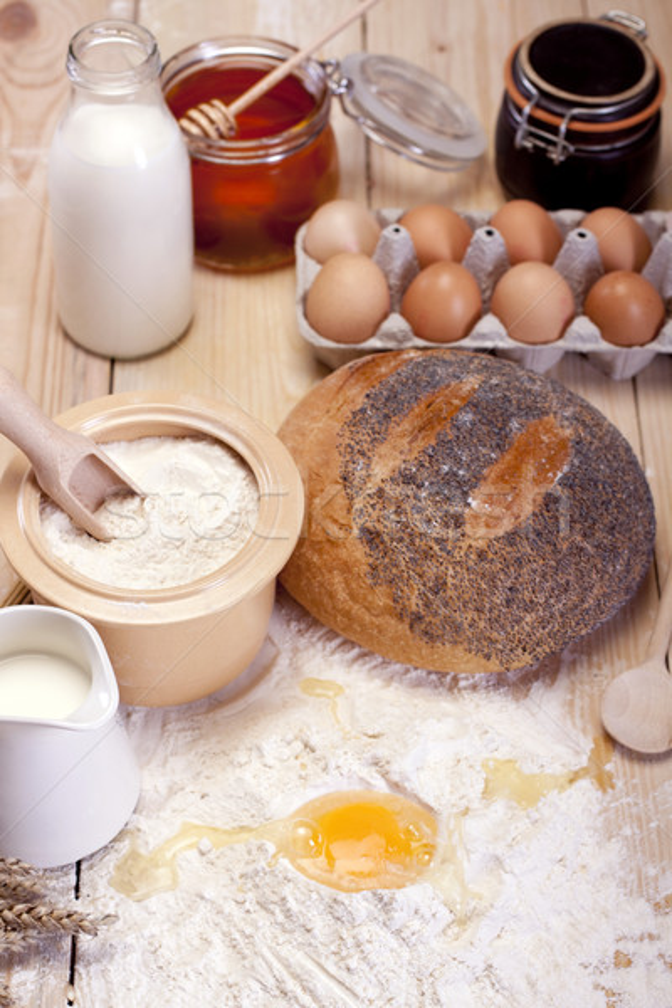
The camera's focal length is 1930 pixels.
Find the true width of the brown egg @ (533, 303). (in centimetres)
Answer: around 5 centimeters
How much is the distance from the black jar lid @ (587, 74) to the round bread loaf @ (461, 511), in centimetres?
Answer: around 32 centimeters
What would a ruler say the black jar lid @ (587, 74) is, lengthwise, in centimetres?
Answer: around 9 centimeters
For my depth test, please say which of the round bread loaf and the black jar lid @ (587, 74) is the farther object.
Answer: the black jar lid
